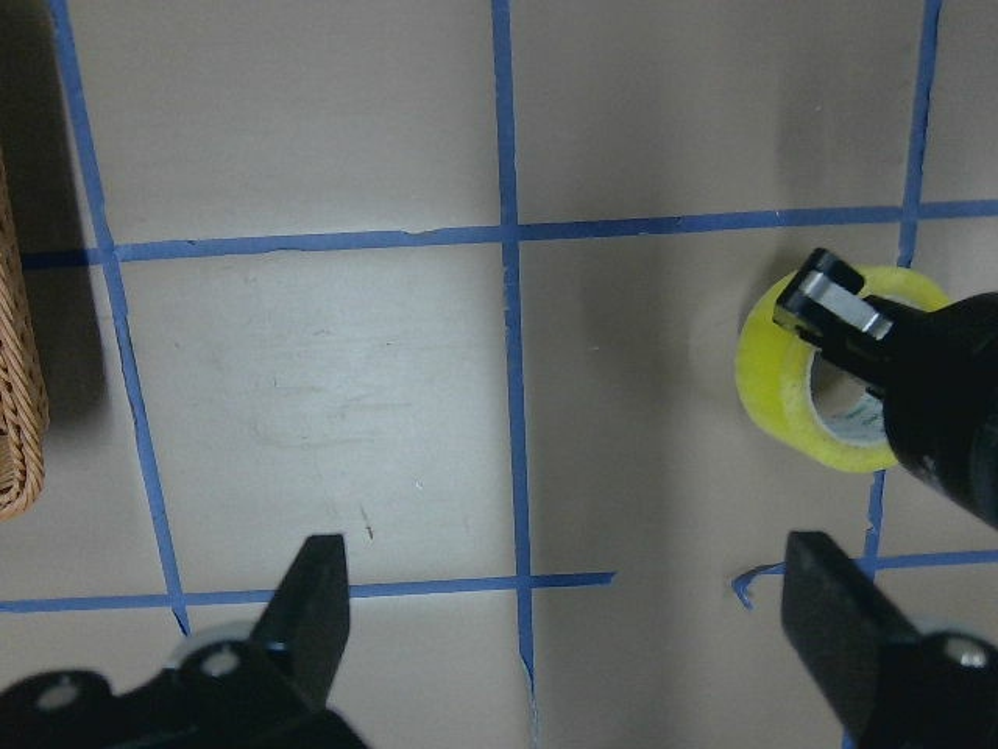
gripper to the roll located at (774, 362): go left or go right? From what I can see, right.
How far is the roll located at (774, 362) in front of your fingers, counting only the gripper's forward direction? 22.8 cm along the approach axis.
